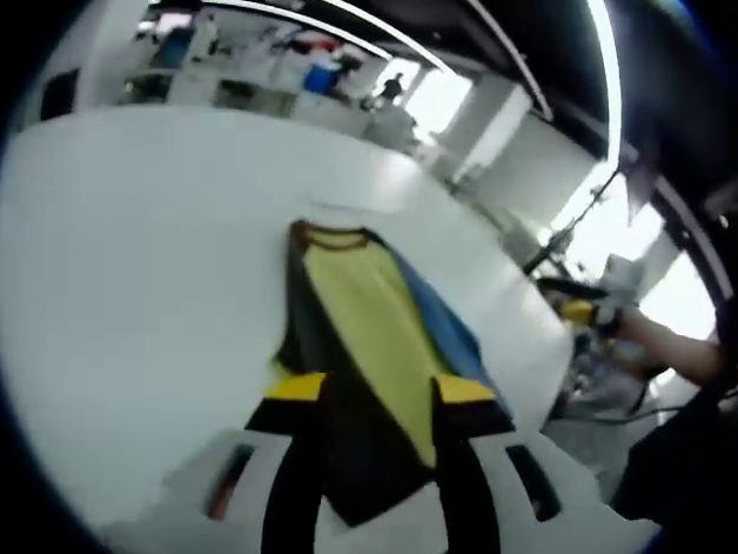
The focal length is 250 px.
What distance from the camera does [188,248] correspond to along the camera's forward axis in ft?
0.853

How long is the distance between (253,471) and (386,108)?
2.719 meters

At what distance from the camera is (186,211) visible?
294 mm

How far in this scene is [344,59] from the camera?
11.178 ft

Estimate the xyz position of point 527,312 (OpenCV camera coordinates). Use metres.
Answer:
(0.444, 0.102, 0.600)

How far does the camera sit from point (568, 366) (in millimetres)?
509

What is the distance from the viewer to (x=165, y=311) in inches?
7.72

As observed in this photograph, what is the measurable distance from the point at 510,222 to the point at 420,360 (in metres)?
2.411

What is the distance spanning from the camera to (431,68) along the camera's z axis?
13.323ft

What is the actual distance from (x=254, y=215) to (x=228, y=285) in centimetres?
14.9

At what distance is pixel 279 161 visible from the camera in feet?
1.735

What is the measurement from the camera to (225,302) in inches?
9.64

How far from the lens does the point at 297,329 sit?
0.252 m

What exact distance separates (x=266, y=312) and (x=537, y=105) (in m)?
5.493

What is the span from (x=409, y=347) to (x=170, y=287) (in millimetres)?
294

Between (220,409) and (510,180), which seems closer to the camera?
(220,409)

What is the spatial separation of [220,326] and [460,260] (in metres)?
0.551

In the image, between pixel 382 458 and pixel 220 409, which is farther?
pixel 382 458

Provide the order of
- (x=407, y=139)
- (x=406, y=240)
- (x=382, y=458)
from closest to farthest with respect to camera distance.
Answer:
(x=382, y=458), (x=406, y=240), (x=407, y=139)

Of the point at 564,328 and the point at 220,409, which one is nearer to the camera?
the point at 220,409

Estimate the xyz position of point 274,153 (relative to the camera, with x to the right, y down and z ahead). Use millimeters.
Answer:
(-245, -314, 553)

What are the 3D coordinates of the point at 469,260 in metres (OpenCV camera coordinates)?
(0.271, -0.044, 0.636)

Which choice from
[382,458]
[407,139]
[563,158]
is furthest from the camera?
[563,158]
